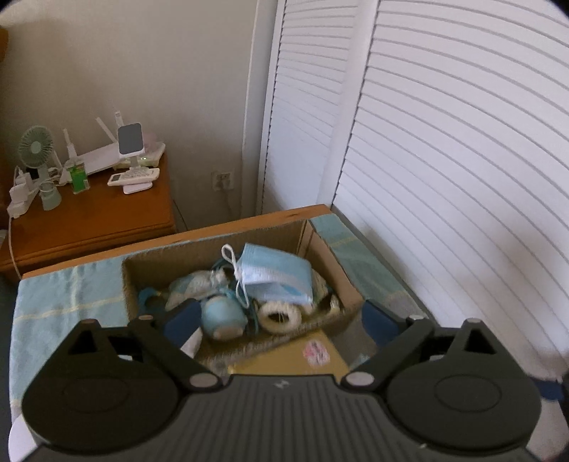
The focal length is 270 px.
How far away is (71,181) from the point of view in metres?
0.541

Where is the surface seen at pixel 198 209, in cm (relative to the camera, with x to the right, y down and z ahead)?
(-33.2, -8.3, 98.8)

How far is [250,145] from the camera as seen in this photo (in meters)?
0.894

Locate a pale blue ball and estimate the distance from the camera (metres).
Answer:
[224, 313], 0.246 metres

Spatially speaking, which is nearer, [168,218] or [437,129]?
[437,129]

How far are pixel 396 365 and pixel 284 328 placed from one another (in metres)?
0.217

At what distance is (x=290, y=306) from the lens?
26.5 centimetres

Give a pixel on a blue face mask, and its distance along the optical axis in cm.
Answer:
(274,274), 25.5 cm

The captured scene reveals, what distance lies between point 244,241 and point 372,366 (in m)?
0.259

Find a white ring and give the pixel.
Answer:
(281,317)

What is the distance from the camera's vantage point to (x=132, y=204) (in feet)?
1.707

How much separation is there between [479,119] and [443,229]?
15.1 cm

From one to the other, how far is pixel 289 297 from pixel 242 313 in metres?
0.052

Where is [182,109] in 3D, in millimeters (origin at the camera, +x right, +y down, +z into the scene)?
(-317, -382, 721)

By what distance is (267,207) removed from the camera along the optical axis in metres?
0.951

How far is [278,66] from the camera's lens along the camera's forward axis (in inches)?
26.71

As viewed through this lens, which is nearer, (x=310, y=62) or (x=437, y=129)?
(x=437, y=129)

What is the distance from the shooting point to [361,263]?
0.380 m

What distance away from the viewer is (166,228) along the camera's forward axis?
49.1 cm
